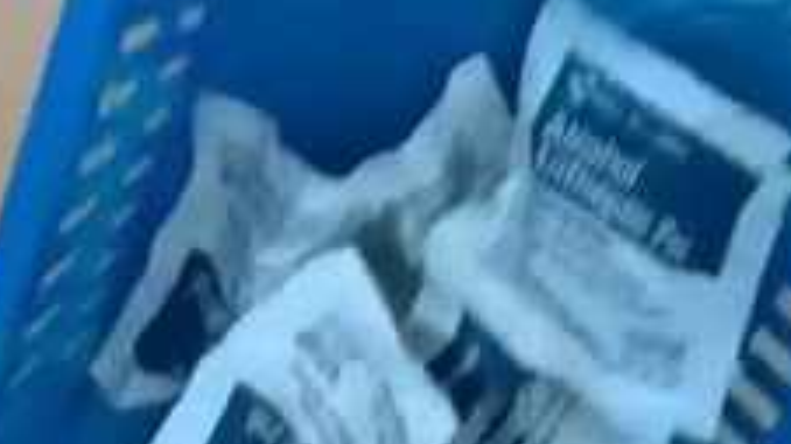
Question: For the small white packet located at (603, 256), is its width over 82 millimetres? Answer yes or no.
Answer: No

